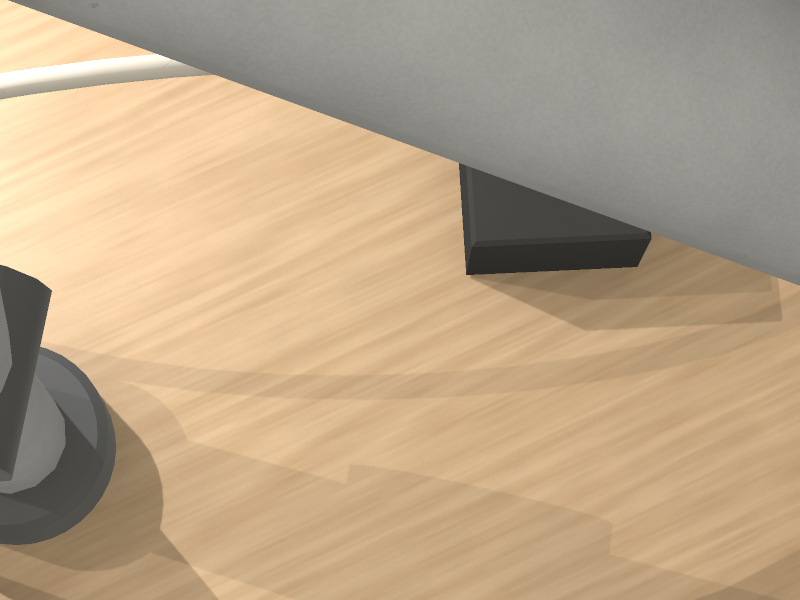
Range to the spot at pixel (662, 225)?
approx. 33.8 cm
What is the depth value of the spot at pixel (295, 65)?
approx. 29.5 cm
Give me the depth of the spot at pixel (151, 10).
approx. 28.2 cm
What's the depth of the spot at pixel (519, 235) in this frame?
approx. 82.5 cm
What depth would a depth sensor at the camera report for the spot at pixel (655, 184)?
approx. 32.5 cm
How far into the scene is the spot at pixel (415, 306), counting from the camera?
approx. 86.6 cm
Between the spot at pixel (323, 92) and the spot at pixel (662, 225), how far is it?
approx. 7.1 cm
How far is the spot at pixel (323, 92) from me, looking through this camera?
approx. 30.1 cm
